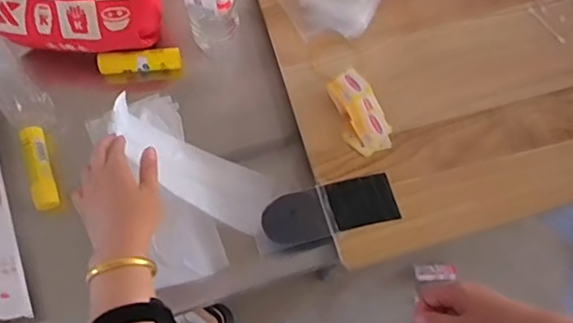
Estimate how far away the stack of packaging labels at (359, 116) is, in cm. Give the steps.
Edge pixels: (338, 75), (377, 152)
Real span ≈ 11.3 cm
Span in pixels = √((377 - 338)² + (152 - 75)²) = 86 px
Focal length ≈ 520 px
Distance from the camera = focal length · real span / span in pixels = 520 · 11.3 / 86 = 68.3 cm
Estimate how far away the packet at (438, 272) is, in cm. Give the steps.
Edge pixels: (414, 273), (456, 272)
Real span ≈ 8.9 cm
Span in pixels = √((456 - 414)² + (273 - 272)²) = 42 px
Distance from the camera = focal length · real span / span in pixels = 520 · 8.9 / 42 = 110.2 cm
